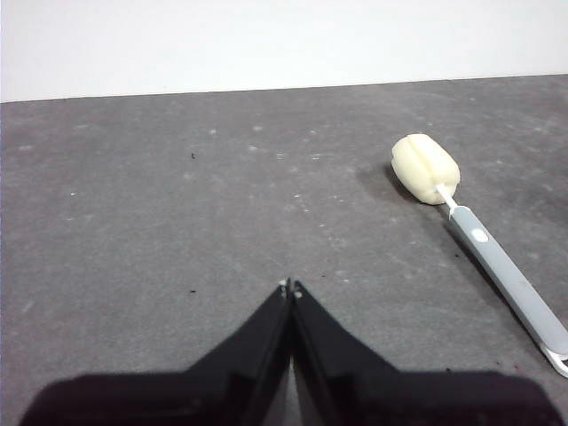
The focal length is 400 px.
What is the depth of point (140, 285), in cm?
30.7
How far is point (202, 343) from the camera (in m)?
0.26
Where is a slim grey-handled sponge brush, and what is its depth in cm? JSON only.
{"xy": [422, 166], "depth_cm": 40.3}
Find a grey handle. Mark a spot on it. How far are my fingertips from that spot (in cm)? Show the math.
Where the fingertips would meet: at (290, 295), depth ~ 13.3 cm
Grey handle: at (547, 330), depth ~ 26.2 cm
Ahead = object depth - fingertip depth = 26.2 - 13.3 = 12.9 cm
Right of the fingertips ~ 16.6 cm
Down from the fingertips ~ 4.9 cm
Total distance = sqrt(ahead**2 + right**2 + down**2) = sqrt(12.9**2 + 16.6**2 + 4.9**2) = 21.6 cm
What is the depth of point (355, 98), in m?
0.70
